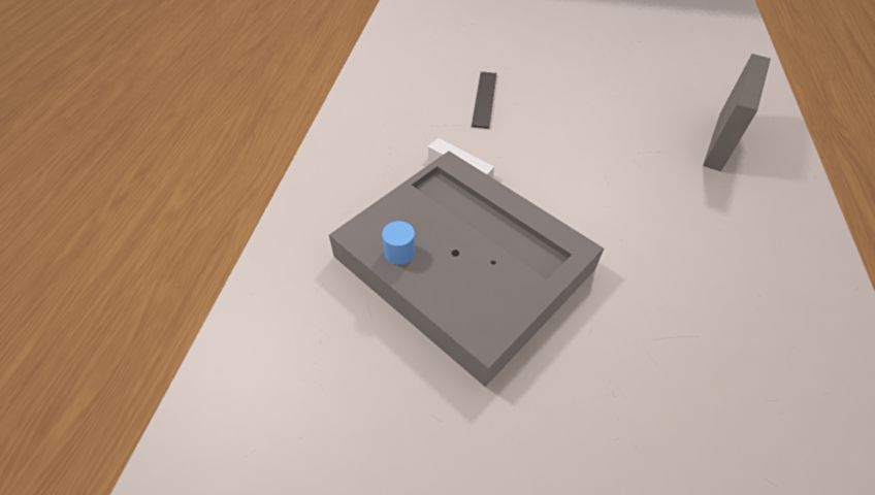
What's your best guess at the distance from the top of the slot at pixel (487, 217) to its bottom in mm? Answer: 7
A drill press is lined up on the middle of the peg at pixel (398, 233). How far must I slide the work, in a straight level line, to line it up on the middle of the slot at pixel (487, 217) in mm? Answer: 78
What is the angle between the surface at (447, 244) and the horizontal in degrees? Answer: 0
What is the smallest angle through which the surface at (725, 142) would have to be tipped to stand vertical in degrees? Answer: 0
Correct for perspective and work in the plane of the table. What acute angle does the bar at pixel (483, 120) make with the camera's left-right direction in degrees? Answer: 81
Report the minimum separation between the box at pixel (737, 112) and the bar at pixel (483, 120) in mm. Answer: 210
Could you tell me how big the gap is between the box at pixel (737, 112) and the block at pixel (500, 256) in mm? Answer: 179
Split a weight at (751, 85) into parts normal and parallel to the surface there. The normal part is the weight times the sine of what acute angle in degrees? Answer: 90
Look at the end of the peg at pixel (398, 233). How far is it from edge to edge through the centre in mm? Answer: 23
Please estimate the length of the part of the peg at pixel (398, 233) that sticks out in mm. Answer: 23
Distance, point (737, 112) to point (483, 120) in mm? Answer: 231
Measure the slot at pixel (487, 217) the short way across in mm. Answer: 33
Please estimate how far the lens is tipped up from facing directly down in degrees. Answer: 39
